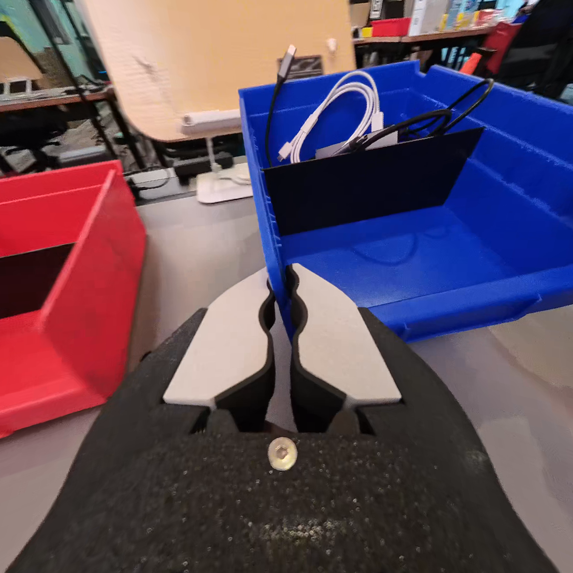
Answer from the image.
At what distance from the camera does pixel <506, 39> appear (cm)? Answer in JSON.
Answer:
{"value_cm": 189.3}
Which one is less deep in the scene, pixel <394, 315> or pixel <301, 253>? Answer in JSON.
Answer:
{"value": "pixel <394, 315>"}
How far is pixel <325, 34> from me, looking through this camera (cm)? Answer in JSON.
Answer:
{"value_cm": 35.2}
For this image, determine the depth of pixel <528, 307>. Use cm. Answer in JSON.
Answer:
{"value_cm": 13.5}
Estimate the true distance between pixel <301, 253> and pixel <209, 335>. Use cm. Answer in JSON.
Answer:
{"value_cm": 16.9}
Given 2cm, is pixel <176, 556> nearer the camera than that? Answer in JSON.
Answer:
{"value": false}
